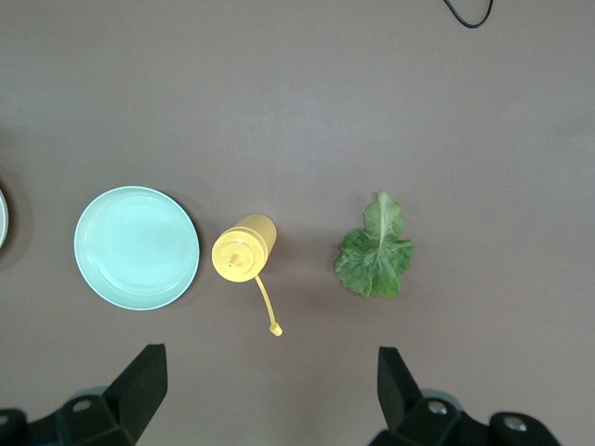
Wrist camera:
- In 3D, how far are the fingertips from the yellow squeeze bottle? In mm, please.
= 249
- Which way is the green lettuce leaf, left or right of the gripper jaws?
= right
